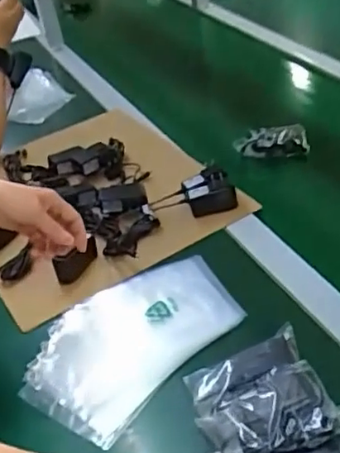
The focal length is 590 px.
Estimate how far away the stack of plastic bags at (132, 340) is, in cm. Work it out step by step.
Edge pixels: (45, 415), (205, 262)
Real span ≈ 27.7 cm
Apparent span = √((205 − 45)² + (415 − 262)²) = 221 px
Distance from the camera = focal length × real span / apparent span = 590 × 27.7 / 221 = 74.0 cm
